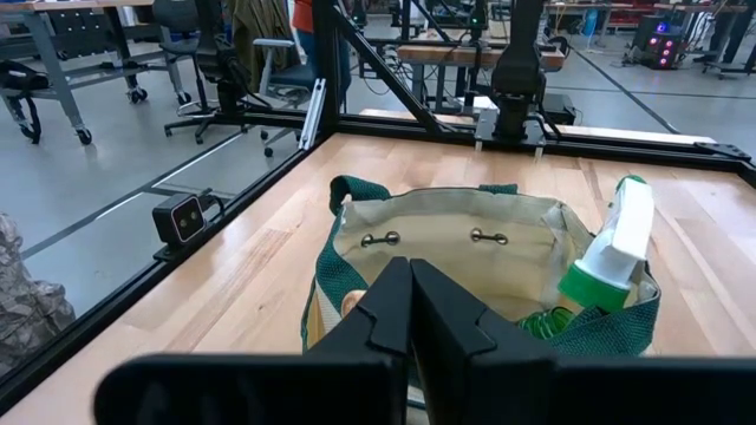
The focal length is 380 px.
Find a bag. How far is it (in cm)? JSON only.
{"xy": [21, 78], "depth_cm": 275.7}
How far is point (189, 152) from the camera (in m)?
2.78
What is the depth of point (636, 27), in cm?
516.7
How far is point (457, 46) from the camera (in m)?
1.86
